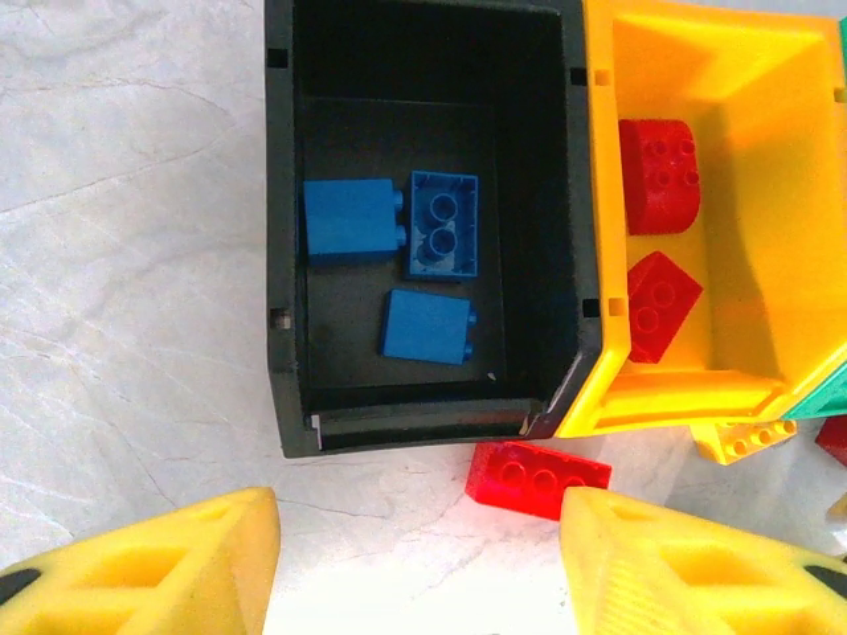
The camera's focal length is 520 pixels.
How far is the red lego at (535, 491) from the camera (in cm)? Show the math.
Physical span ≈ 3.2 cm
Edges: (530, 515), (545, 448)
Span in the image = sqrt((545 - 530)^2 + (515 - 448)^2) = 69 px
Depth = focal length * physical span / span in the image = 520 * 3.2 / 69 = 24.1 cm
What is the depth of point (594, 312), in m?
0.19
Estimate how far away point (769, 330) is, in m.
0.25
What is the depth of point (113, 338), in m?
0.23
